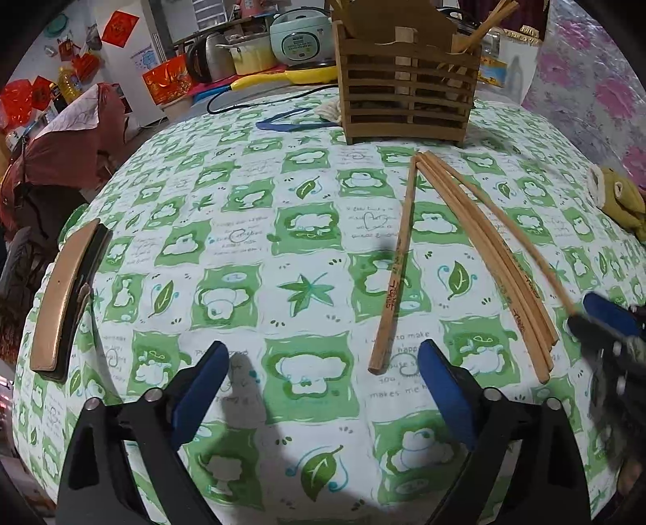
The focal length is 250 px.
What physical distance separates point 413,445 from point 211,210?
212 millimetres

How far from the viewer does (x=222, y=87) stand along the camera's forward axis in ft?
2.036

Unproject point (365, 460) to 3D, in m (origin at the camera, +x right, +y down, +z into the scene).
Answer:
(0.018, 0.082, 0.086)

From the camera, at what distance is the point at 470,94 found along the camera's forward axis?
177 mm

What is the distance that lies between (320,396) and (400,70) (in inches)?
10.54

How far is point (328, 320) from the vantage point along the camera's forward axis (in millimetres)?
128

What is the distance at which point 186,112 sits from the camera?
502 millimetres

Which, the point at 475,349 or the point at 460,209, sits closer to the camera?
the point at 475,349

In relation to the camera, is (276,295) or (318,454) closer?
(318,454)

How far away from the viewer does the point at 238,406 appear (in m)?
0.103

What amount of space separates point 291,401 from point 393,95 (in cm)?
26.5

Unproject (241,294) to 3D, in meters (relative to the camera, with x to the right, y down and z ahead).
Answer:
(-0.049, 0.011, 0.140)

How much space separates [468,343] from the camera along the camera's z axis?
113 millimetres

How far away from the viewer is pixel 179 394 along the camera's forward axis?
0.069m

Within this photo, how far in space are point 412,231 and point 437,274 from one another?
0.120 ft

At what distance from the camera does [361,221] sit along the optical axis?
167 mm

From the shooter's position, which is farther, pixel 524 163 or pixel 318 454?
pixel 524 163
